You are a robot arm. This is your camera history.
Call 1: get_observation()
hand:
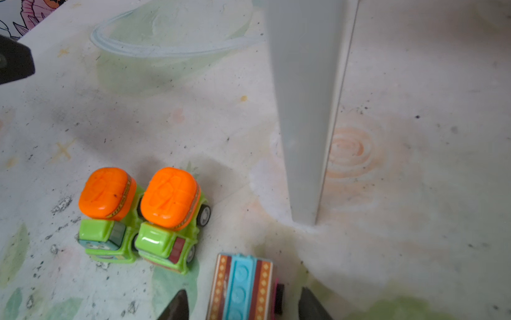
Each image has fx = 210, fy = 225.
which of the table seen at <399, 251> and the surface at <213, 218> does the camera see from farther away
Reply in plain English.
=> Between the surface at <213, 218> and the table seen at <399, 251>, the one that lies farther from the camera is the surface at <213, 218>.
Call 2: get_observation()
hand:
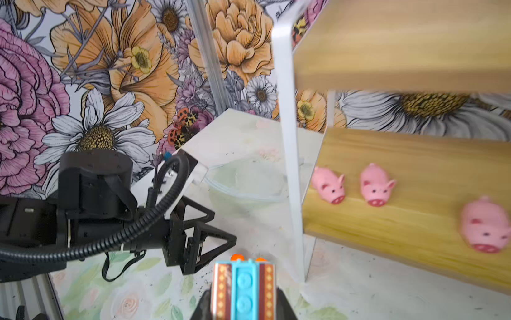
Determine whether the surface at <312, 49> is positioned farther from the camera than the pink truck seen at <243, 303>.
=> Yes.
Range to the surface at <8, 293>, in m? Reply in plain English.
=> The surface at <8, 293> sits 0.422 meters from the camera.
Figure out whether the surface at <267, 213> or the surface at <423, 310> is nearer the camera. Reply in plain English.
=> Of the surface at <267, 213> and the surface at <423, 310>, the one nearer the lens is the surface at <423, 310>.
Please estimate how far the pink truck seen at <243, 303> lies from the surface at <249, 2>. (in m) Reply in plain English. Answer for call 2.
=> The estimated distance from the surface at <249, 2> to the pink truck seen at <243, 303> is 0.669 meters.
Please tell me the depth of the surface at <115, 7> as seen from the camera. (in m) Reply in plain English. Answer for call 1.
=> Looking through the camera, the surface at <115, 7> is about 0.325 meters away.
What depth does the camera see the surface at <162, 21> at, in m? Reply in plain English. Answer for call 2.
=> Along the camera's viewing axis, the surface at <162, 21> is 0.618 meters out.
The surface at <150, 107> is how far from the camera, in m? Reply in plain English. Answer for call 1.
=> Measured from the camera, the surface at <150, 107> is 0.196 meters away.
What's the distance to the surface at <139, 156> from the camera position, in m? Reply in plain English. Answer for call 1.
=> The surface at <139, 156> is at a depth of 0.169 meters.
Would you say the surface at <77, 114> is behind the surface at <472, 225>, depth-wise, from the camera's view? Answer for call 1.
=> Yes.
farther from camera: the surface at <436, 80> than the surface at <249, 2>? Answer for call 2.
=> No.
